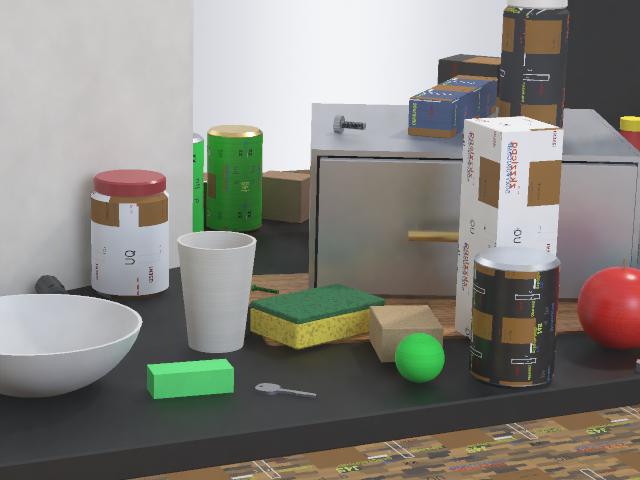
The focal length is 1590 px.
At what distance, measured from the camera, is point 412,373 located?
1.361m

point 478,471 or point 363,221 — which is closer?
point 363,221

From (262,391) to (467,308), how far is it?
0.251 m

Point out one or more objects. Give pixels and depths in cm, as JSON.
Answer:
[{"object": "box", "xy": [451, 106], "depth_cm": 166.0}]

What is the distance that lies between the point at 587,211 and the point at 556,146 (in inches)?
6.92

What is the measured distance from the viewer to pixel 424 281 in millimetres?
1610

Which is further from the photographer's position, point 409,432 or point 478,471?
point 478,471

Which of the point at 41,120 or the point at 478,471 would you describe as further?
the point at 478,471

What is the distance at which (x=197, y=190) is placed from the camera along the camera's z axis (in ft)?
6.021

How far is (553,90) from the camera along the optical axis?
1687mm

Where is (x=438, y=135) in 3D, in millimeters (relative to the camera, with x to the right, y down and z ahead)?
(124, -110, 1671)

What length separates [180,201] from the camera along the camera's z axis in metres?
1.725

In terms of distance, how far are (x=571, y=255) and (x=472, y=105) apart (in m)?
0.229

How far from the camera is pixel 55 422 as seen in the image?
4.145 ft

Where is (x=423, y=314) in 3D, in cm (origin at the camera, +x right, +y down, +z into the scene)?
(9.5, 6.8, 145.8)

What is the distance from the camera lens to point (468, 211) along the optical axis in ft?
4.853

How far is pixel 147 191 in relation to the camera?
1.587 metres

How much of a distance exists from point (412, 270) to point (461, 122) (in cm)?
19.2
